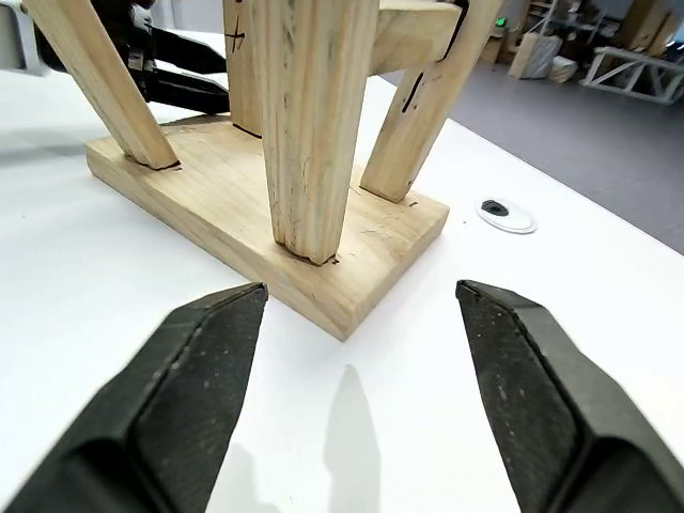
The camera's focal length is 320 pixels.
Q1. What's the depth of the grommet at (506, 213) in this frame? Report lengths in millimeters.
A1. 324 mm

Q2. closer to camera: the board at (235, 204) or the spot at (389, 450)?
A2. The spot at (389, 450)

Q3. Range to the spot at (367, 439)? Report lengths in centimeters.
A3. 14.8 cm

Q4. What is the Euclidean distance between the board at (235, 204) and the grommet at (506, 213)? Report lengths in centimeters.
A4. 25.4 cm

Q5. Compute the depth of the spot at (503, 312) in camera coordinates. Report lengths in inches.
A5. 2.9 in

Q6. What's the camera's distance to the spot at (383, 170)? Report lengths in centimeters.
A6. 25.4 cm

